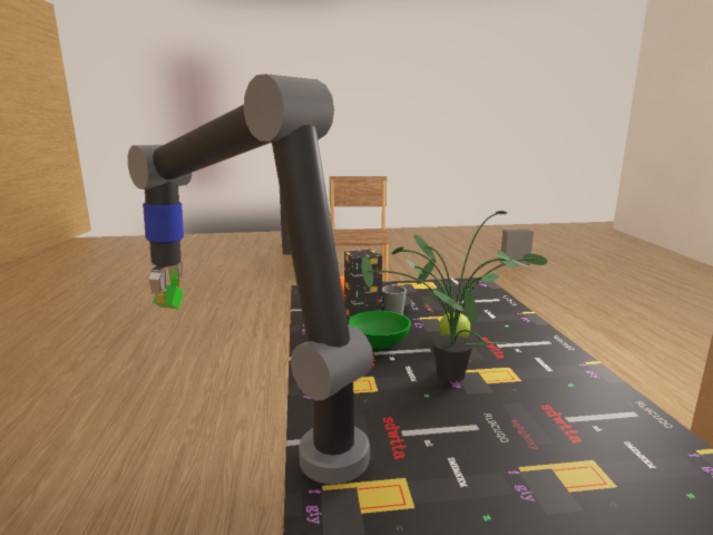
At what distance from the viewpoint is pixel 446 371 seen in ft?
3.056

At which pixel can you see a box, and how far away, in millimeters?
[355, 283], 1135 millimeters

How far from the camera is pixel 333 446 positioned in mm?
671

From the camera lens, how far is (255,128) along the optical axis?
600 millimetres

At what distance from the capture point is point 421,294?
143.9cm

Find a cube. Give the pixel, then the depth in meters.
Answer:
(171, 298), 0.948 meters

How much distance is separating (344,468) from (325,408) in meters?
0.091

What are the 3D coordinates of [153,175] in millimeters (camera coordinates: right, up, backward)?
(-369, 167, -842)

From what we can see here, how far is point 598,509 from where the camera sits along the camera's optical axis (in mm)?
620

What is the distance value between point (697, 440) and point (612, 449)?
0.153m

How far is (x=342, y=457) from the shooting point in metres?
0.670

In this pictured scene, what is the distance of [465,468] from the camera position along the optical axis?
2.288 feet

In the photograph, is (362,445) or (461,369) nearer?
(362,445)

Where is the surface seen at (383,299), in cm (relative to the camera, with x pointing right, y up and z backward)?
(7.1, -8.3, -120.6)

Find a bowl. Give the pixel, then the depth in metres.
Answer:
[381,326], 1.159 metres

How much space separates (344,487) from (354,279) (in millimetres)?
550

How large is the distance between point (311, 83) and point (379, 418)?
0.560 metres

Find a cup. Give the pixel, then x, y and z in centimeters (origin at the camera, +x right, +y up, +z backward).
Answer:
(393, 299), at (9.6, -8.1, -118.7)

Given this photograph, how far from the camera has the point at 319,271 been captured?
616 mm

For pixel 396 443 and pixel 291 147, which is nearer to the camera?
pixel 291 147

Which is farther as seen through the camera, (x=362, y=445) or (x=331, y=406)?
(x=362, y=445)
